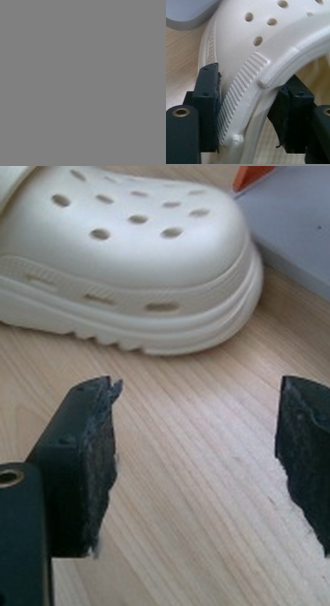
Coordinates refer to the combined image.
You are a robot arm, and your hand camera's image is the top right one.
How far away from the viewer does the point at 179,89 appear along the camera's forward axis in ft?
0.518

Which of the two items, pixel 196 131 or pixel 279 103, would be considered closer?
pixel 196 131

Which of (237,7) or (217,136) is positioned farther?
(237,7)

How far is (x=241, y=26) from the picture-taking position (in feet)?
0.389

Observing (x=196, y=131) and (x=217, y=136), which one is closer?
(x=196, y=131)

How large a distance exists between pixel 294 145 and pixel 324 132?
0.071ft

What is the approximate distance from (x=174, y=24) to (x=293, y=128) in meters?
0.145

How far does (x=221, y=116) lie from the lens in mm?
87

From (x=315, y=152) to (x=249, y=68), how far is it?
0.038 metres

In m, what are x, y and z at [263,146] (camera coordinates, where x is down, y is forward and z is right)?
(0.049, 0.157, 0.011)

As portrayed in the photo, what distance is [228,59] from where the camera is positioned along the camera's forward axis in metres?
0.112

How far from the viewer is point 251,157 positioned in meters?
0.089

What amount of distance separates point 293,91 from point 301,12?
0.058m

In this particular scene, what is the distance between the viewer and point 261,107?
0.085m

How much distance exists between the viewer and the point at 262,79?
79 millimetres

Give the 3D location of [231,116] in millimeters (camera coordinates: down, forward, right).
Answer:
(14, 80, -6)

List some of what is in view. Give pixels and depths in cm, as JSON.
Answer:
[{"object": "clog", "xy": [286, 36], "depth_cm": 8.6}]

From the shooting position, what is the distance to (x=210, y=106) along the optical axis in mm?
76
